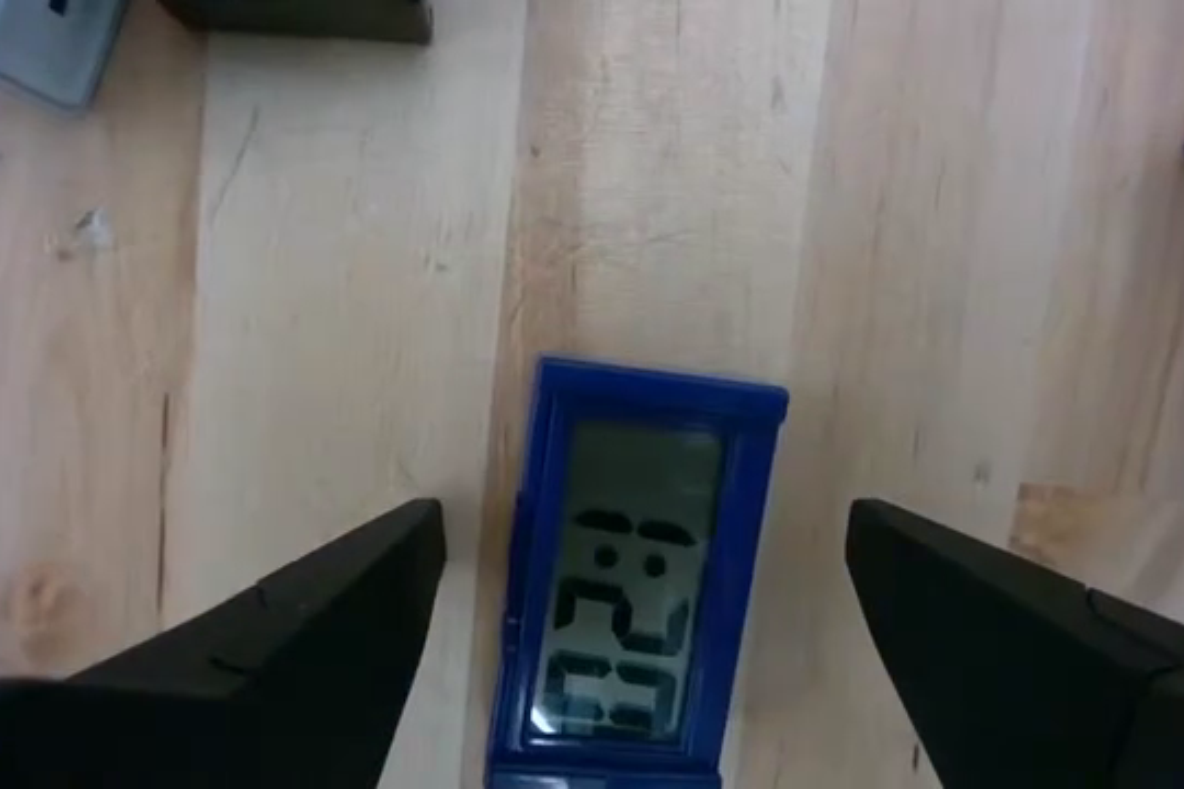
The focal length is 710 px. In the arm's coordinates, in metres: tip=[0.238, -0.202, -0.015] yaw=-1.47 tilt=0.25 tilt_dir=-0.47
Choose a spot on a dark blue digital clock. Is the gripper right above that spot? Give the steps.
Dark blue digital clock: pixel (652, 441)
Where the gripper would land: (648, 524)
Offset right in the image ~ -0.004 m
Offset up in the image ~ 0.017 m
Image right, in the arm's axes = (cos(yaw), sin(yaw)) = (cos(-1.47), sin(-1.47)) = (0.101, -0.995)
Image up, in the arm's axes = (-sin(yaw), cos(yaw)) = (0.995, 0.101)
Move = offset right * image right + offset up * image up = -0.004 * (0.101, -0.995) + 0.017 * (0.995, 0.101) = (0.017, 0.006) m
Target = tip + move = (0.238, -0.202) + (0.017, 0.006) = (0.255, -0.196) m
Length of the move = sqrt(0.017**2 + 0.006**2) = 0.018 m
Lined up (within 0.02 m)? 0.018 < 0.02, so yes
